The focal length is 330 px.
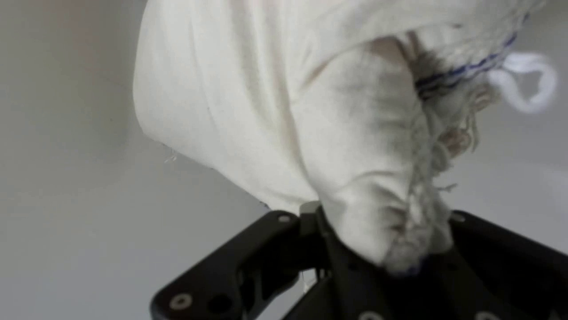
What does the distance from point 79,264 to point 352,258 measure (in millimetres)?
475

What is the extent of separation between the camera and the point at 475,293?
0.248ft

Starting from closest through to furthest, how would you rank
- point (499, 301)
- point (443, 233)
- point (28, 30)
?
point (499, 301)
point (443, 233)
point (28, 30)

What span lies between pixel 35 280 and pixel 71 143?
0.626 ft

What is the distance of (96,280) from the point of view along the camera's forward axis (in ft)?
1.489

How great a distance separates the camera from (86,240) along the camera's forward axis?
1.439 feet

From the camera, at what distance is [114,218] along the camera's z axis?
1.455 feet

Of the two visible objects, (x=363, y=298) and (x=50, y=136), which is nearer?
(x=363, y=298)

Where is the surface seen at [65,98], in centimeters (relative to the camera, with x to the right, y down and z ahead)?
(-27.0, -7.7, 39.7)

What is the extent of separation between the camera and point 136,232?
0.456 meters

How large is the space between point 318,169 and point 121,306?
0.486 metres

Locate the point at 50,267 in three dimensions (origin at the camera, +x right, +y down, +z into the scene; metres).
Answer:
(-0.314, 0.142, 0.432)

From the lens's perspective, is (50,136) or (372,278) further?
(50,136)

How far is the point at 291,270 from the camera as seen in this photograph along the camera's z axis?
12.2cm

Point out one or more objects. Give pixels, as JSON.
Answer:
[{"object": "pillow", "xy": [248, 111]}]

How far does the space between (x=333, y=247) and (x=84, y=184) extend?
0.428 metres

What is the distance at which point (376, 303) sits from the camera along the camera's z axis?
73mm

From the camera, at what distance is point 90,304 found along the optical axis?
1.504 ft
